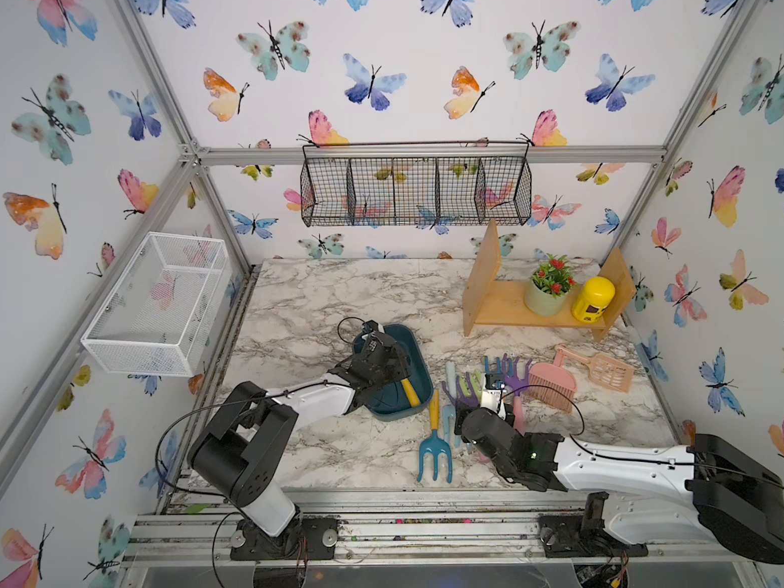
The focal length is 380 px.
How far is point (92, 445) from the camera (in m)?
0.682
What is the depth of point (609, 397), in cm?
95.0
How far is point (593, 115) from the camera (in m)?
0.902
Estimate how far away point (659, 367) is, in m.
1.024
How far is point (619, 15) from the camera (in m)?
0.751
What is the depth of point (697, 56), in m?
0.803
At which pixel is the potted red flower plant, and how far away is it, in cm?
(550, 285), 92.1 cm
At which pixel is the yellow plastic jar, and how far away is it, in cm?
(598, 292), 92.3 cm
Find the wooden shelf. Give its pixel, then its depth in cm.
(488, 301), 104.7 cm
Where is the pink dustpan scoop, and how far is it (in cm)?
(618, 375), 98.2 cm
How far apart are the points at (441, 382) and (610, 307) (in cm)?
46.0
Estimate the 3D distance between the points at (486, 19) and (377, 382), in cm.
76.1
